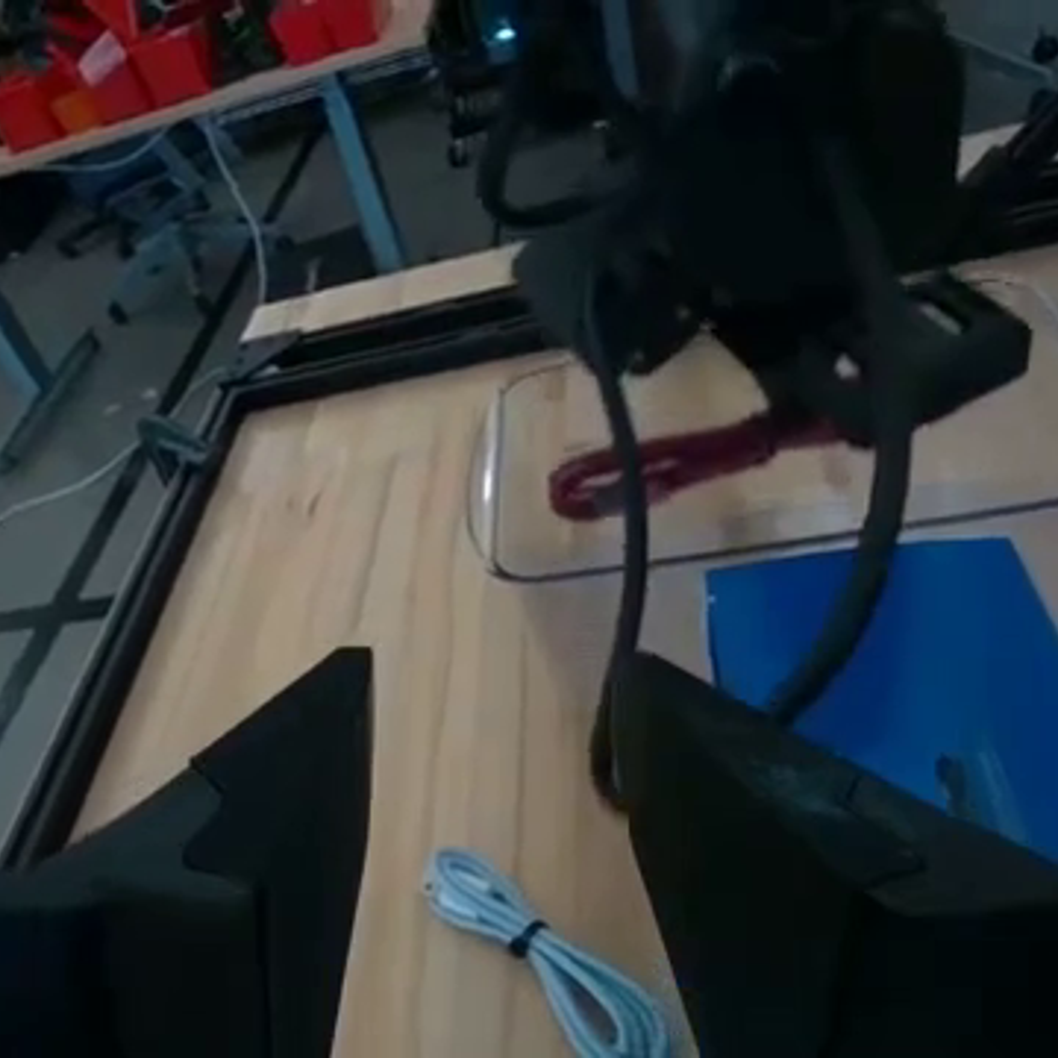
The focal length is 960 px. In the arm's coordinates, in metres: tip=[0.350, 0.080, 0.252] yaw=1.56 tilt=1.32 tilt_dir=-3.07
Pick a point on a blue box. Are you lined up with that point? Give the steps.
Blue box: pixel (933, 692)
Where the gripper would land if lowered vertically: below the image
Error right in the image: about 0.067 m
Error up in the image: about 0.054 m
Image right, in the arm's axes = (cos(yaw), sin(yaw)) = (cos(1.56), sin(1.56)) = (0.011, 1.000)
Image up, in the arm's axes = (-sin(yaw), cos(yaw)) = (-1.000, 0.011)
Move = error right * image right + error up * image up = 0.067 * (0.011, 1.000) + 0.054 * (-1.000, 0.011) = (-0.053, 0.068) m
Goal = tip + move = (0.350, 0.080) + (-0.053, 0.068) = (0.297, 0.148) m
Distance to move = sqrt((-0.053)^2 + 0.068^2) = 0.086 m
Lined up (within 0.02 m)? 0.086 >= 0.02, so no
